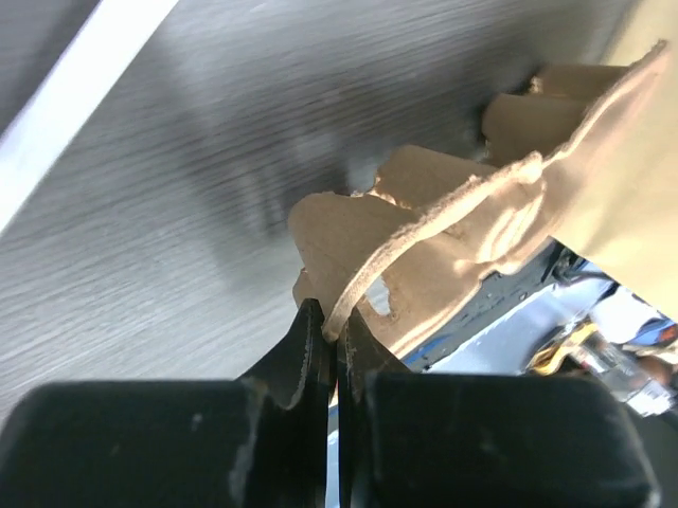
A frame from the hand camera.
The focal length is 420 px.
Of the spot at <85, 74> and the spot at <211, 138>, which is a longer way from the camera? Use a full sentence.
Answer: Ranking the spot at <85, 74> and the spot at <211, 138> by depth, the farther comes out as the spot at <211, 138>.
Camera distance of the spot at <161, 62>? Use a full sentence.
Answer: In camera coordinates, the spot at <161, 62> has a depth of 10.5 cm.
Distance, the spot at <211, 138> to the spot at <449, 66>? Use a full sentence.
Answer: The Euclidean distance from the spot at <211, 138> to the spot at <449, 66> measures 10.0 cm.
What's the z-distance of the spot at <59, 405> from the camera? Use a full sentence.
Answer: The spot at <59, 405> lies at roughly 3.3 cm from the camera.
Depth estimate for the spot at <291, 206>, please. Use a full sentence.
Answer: Measured from the camera, the spot at <291, 206> is 16.6 cm away.
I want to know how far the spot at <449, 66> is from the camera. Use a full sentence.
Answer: Relative to the camera, the spot at <449, 66> sits at a depth of 16.6 cm.
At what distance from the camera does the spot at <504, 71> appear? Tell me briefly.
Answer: The spot at <504, 71> is at a depth of 18.9 cm.
